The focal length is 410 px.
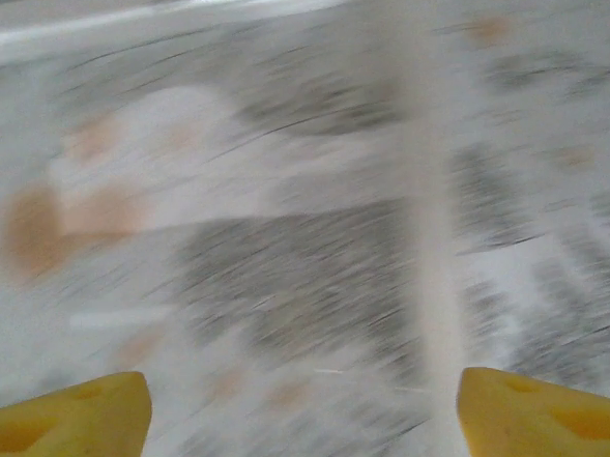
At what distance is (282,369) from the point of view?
7.09 inches

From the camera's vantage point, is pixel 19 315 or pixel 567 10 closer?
pixel 567 10

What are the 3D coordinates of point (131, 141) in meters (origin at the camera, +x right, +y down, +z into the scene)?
(-0.085, -0.043, 0.196)

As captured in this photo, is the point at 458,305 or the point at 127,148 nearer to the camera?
the point at 458,305

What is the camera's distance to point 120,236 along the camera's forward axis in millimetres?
194

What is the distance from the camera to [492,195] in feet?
0.569

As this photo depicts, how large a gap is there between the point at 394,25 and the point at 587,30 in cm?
8.1

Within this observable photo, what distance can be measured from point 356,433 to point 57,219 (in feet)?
0.577

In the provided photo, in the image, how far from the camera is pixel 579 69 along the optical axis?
172 mm

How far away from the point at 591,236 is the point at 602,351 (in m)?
0.047

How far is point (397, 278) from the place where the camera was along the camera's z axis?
0.578 ft

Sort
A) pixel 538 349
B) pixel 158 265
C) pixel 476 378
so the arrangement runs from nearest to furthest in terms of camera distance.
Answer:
pixel 476 378 < pixel 538 349 < pixel 158 265

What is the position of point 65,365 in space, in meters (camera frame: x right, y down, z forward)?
(-0.117, 0.067, 0.194)

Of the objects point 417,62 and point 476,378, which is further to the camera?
point 417,62

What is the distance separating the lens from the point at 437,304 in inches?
6.82

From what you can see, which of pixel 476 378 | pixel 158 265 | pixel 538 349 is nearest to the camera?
pixel 476 378

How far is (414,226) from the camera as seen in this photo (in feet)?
0.579

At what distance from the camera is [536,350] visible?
0.167 metres

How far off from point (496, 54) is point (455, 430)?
6.40 inches

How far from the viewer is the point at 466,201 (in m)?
0.175

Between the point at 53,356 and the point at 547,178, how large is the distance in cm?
24.3

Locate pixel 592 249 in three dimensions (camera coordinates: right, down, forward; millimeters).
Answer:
(119, 9, 167)

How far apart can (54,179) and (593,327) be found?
256mm
